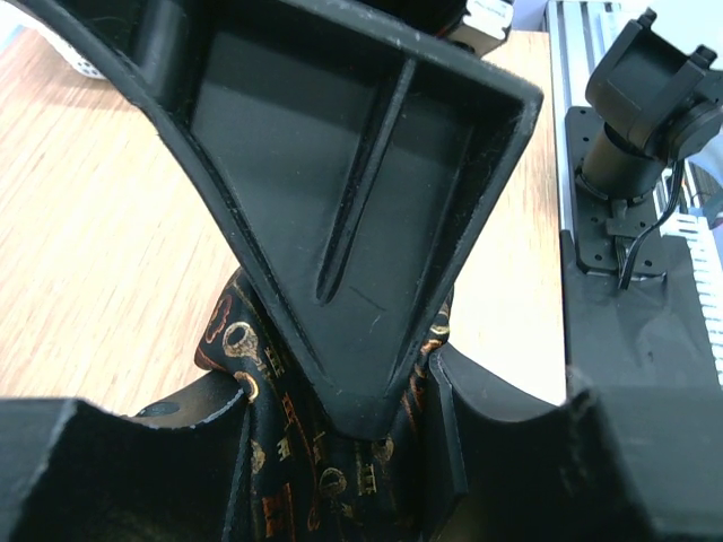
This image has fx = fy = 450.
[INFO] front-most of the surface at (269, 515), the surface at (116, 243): The surface at (269, 515).
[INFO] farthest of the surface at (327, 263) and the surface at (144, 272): The surface at (144, 272).
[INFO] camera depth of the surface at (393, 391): 98 millimetres.
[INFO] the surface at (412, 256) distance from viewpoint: 93 millimetres.
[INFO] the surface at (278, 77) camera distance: 80 millimetres.
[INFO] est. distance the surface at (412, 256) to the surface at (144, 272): 367 millimetres.
